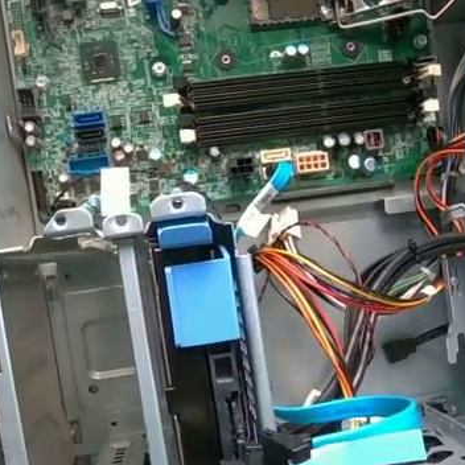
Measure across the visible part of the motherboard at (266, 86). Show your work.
Actual size ~ 23.2 cm
Opposite edges: (17, 86), (420, 86)
Size in pixels = 420 - 17 = 403 px
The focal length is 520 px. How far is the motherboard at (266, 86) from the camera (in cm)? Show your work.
Depth = focal length * actual size / size in pixels = 520 * 23.2 / 403 = 29.9 cm
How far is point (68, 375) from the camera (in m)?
0.314
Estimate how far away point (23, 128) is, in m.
0.289
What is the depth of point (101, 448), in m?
0.316
